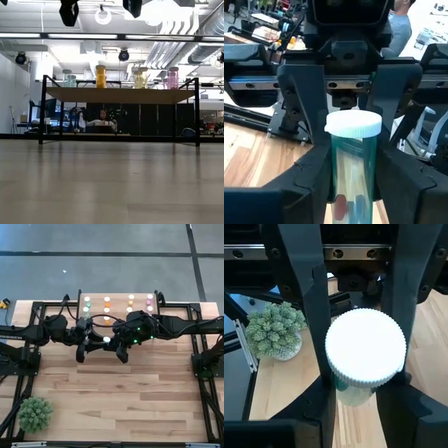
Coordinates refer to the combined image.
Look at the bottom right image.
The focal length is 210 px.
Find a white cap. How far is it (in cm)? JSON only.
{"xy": [365, 355], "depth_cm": 6.8}
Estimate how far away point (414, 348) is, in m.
0.444
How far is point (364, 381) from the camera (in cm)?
6.6
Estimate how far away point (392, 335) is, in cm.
7.1
